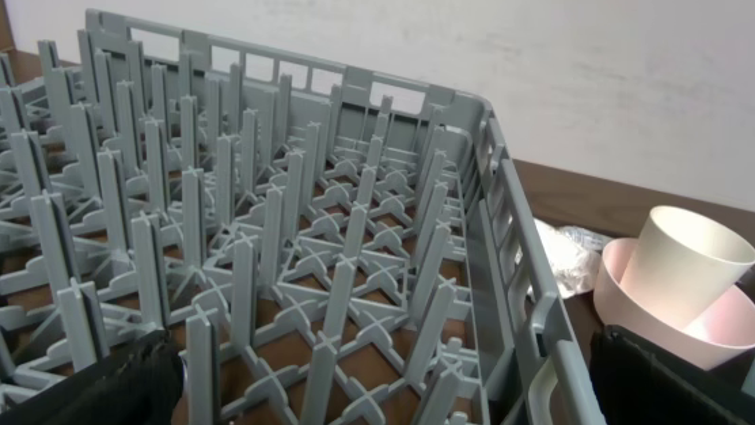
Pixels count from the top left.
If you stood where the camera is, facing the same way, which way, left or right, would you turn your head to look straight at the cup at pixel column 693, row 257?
right

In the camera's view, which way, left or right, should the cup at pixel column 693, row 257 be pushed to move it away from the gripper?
right

